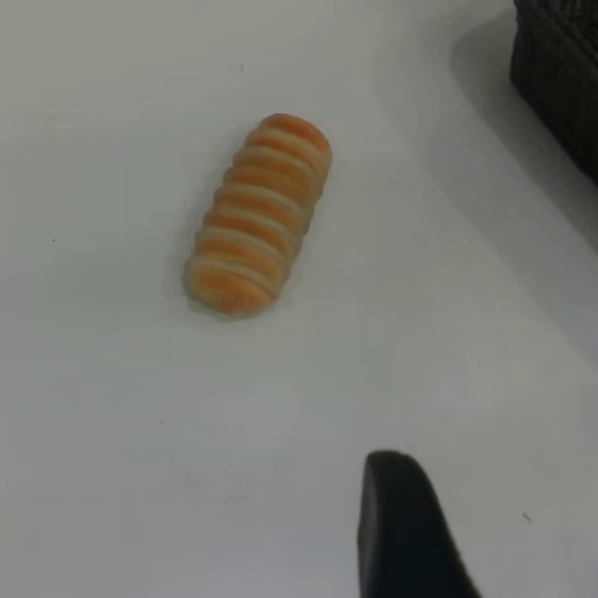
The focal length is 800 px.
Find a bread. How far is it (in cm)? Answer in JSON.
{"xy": [258, 217], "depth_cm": 50.4}
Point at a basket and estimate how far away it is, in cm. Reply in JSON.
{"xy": [576, 79], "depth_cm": 53.1}
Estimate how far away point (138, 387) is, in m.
0.49
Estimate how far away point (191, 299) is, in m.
0.52
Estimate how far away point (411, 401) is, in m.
0.51
